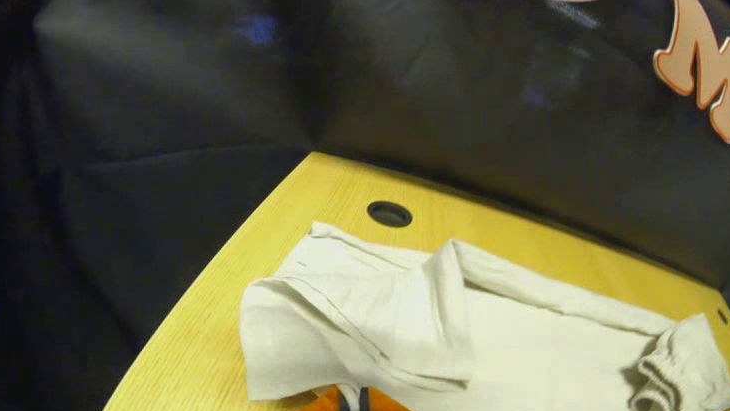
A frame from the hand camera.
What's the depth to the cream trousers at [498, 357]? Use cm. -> ~20.9 cm
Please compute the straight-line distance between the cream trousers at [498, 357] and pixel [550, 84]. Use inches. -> ~13.9 in
